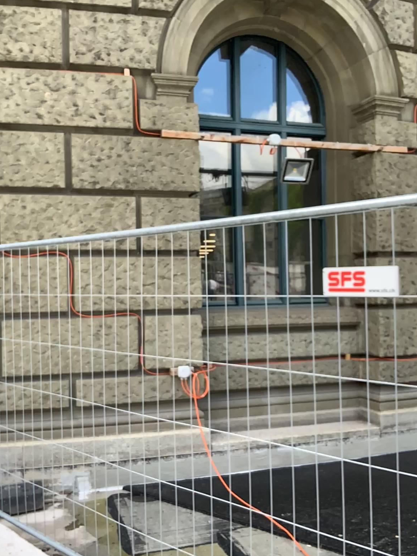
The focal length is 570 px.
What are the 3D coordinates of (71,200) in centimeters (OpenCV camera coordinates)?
(-113, -64, 472)

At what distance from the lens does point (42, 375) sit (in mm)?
4669

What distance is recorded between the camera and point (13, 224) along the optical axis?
4613mm

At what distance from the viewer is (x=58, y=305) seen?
182 inches

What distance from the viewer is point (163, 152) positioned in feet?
16.1

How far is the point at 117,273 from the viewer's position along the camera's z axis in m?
4.72

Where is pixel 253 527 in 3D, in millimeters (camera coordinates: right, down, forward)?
(307, 1683, 3858)

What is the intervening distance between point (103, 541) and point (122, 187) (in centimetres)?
272

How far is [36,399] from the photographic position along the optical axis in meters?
4.66

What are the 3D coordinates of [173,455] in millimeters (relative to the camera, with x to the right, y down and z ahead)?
(-292, 1485, 4783)

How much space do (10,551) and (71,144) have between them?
10.1ft

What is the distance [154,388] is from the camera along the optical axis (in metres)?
4.85

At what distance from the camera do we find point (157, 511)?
4.09 meters

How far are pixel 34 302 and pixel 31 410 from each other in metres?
0.88

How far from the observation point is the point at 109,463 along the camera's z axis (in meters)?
4.71
